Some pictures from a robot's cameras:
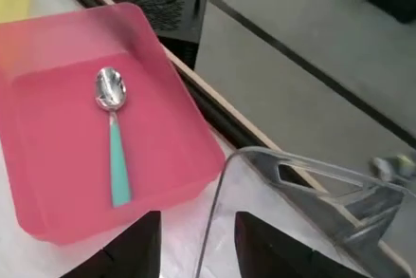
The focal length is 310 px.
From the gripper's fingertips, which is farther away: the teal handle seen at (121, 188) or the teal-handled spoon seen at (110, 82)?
teal-handled spoon
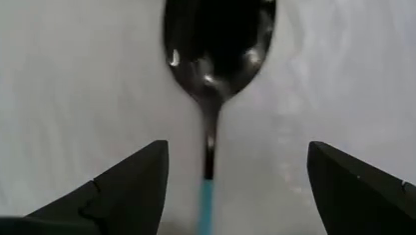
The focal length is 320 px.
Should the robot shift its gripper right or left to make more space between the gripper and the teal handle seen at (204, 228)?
right
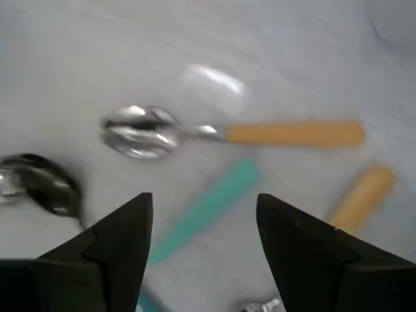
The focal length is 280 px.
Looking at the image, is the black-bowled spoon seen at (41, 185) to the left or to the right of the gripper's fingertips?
left
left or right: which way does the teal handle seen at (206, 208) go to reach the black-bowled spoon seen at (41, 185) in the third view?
left
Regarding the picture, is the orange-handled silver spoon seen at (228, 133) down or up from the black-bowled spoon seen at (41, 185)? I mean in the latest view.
up
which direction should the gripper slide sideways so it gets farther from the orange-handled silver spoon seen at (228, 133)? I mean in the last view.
left
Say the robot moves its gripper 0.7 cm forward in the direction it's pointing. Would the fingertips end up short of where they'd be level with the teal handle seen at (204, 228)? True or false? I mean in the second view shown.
True.
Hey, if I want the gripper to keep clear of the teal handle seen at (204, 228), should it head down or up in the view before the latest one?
up
